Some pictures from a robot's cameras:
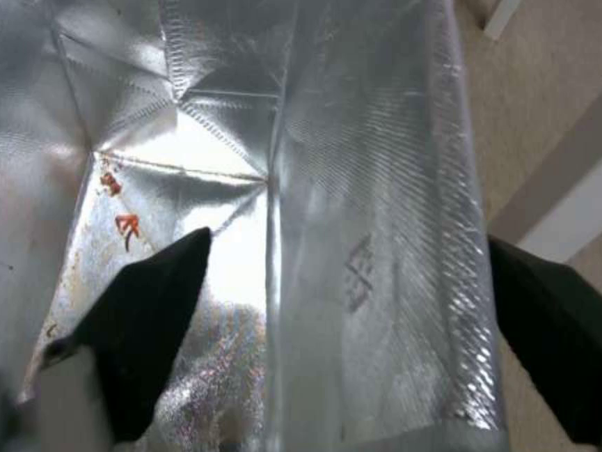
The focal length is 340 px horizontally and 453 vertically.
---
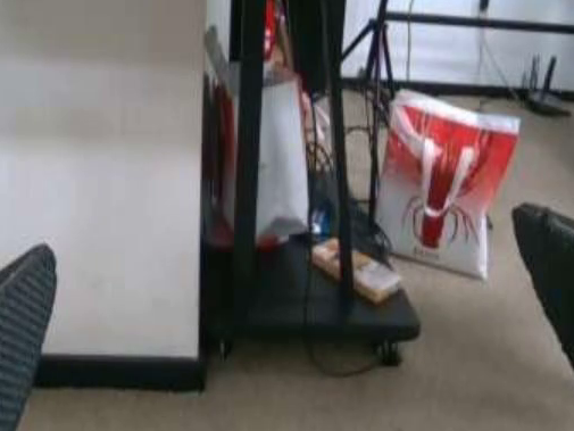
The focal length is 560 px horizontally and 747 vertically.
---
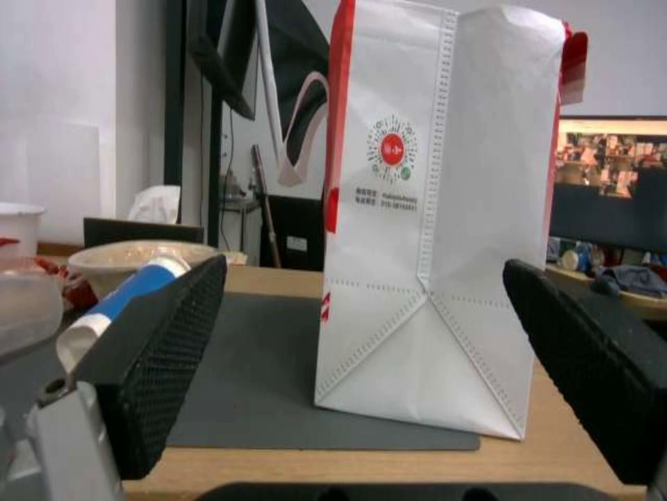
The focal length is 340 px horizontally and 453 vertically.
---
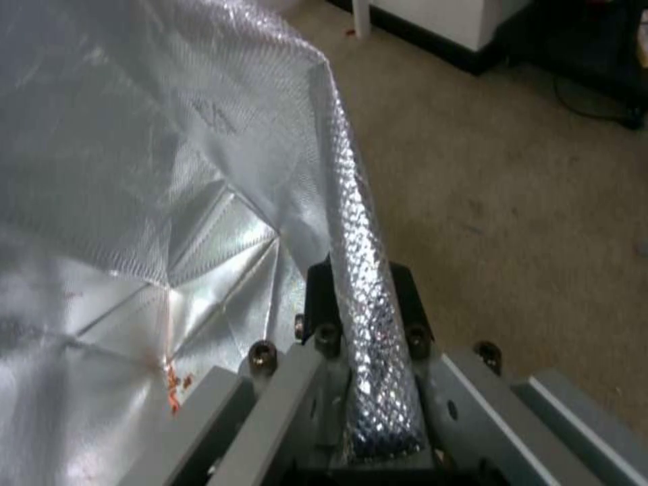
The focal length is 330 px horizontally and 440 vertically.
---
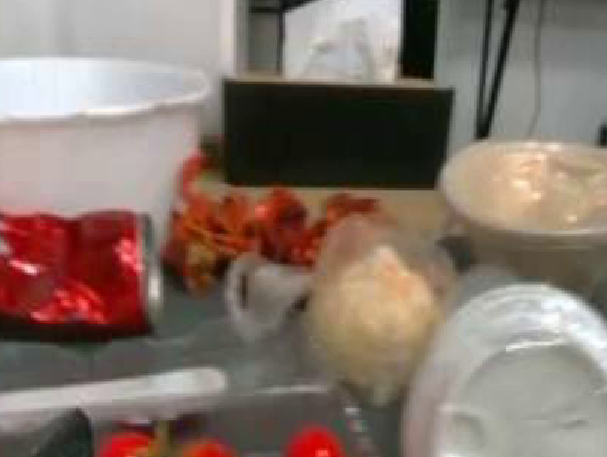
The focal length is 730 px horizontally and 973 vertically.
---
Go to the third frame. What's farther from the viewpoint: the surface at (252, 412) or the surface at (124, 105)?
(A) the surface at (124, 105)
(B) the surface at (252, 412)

A

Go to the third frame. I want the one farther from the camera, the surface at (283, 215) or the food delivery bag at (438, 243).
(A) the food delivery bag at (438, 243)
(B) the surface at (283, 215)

B

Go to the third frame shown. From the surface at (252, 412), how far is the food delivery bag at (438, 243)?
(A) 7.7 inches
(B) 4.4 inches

A

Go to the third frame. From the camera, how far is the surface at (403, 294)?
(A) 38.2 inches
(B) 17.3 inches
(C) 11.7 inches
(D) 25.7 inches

C

